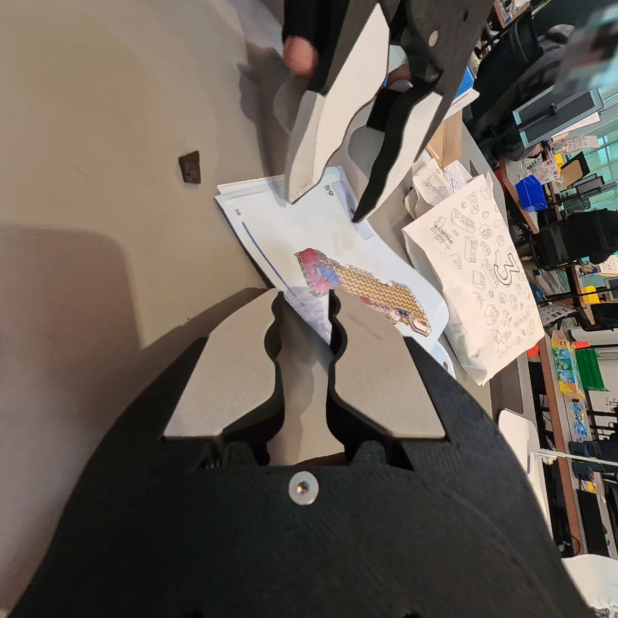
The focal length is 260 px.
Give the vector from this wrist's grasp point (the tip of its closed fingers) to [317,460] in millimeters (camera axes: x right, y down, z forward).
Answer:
(6, 98, 8)

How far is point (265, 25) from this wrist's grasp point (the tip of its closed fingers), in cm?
22.0

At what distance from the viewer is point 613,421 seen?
357.6 cm

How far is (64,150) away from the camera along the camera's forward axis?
106 mm

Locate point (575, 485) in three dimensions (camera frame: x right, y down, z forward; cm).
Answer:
(113.8, 75.3, 110.8)

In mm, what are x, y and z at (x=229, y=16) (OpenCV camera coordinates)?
(-55, -201, 178)

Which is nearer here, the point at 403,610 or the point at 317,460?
the point at 403,610

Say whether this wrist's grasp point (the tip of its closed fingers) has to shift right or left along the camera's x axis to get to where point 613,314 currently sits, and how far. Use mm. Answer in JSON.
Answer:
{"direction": "right", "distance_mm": 4883}

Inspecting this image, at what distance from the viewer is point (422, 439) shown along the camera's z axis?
0.205 ft

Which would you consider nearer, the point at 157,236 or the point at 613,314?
the point at 157,236

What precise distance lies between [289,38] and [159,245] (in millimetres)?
120

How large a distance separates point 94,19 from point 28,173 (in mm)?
90

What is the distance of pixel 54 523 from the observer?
3.35 inches

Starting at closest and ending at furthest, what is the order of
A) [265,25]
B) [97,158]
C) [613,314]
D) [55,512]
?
[55,512]
[97,158]
[265,25]
[613,314]

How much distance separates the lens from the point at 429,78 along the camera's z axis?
0.152 m

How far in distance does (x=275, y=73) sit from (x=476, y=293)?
25.6 cm

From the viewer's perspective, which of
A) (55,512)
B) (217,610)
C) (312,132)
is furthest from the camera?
(312,132)

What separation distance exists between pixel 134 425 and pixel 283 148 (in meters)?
0.191

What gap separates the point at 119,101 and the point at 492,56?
246.4cm

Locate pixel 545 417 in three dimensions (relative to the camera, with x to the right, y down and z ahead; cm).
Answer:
(121.3, 55.9, 133.0)

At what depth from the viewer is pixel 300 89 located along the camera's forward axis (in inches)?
5.90

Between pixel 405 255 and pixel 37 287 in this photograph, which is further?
pixel 405 255

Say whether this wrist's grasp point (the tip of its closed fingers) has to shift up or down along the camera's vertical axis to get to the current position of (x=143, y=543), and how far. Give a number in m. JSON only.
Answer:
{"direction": "down", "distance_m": 0.047}

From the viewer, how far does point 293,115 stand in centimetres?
15.3

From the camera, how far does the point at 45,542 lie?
8.3cm

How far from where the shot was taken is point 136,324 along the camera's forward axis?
4.34 inches

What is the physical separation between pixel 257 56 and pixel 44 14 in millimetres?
122
